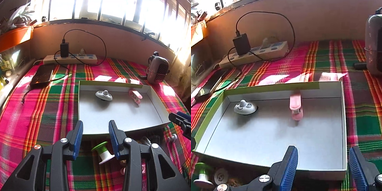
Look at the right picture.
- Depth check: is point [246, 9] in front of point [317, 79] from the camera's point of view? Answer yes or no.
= no
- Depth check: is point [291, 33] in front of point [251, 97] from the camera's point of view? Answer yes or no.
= no
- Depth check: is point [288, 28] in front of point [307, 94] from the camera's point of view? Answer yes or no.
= no
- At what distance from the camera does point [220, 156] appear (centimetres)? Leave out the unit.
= 21.2
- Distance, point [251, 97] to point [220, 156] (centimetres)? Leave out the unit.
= 12.8
